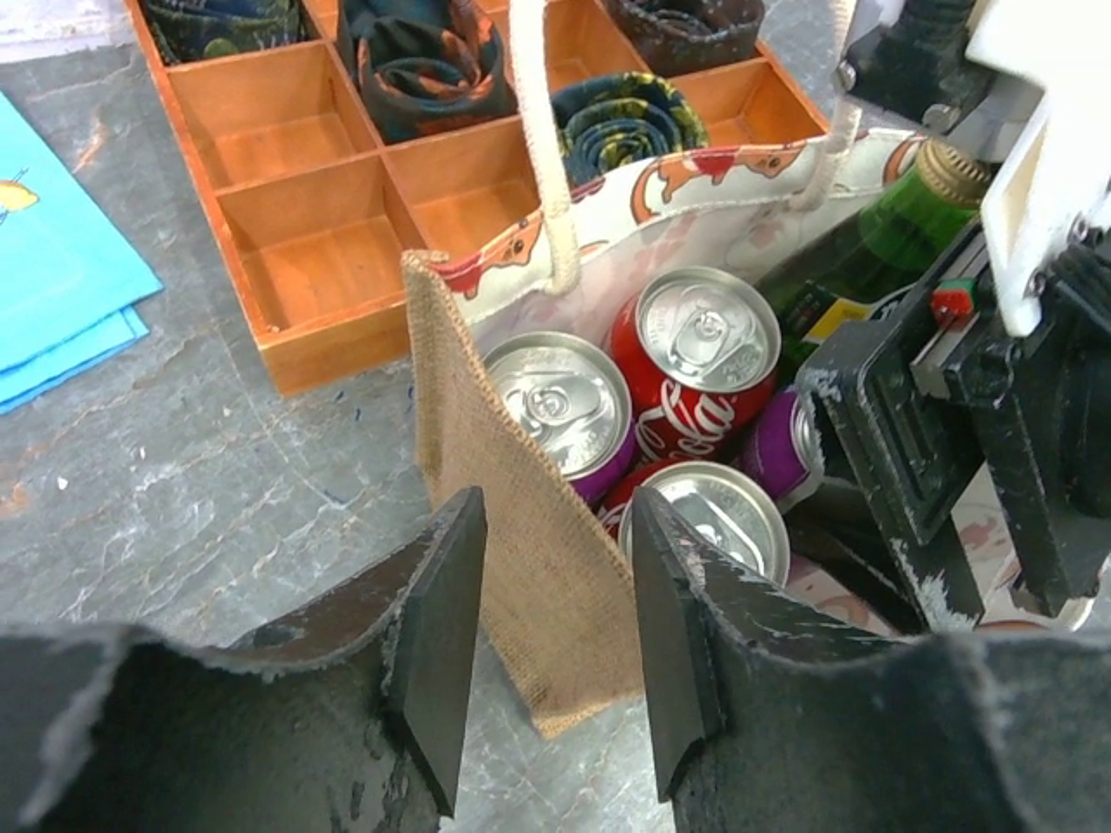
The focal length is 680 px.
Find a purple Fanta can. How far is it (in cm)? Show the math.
Location: (565, 391)
Edge pixels: (516, 336), (629, 466)
Apparent size = √((629 - 516)² + (466 - 336)²) = 172 px
Actual size ≈ 5.7 cm
Depth = focal length × actual size / apparent size = 680 × 5.7 / 172 = 22.5 cm
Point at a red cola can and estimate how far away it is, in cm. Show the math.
Location: (691, 339)
Edge pixels: (673, 271), (725, 444)
Apparent size = √((725 - 673)² + (444 - 271)²) = 181 px
Actual size ≈ 6.7 cm
Depth = focal length × actual size / apparent size = 680 × 6.7 / 181 = 25.2 cm
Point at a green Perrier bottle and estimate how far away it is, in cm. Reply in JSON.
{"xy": [854, 273], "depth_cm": 23.9}
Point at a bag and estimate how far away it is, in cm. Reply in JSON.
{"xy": [731, 209], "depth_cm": 25.9}
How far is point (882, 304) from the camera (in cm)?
24.0
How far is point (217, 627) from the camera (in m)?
0.278
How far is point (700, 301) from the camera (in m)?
0.248
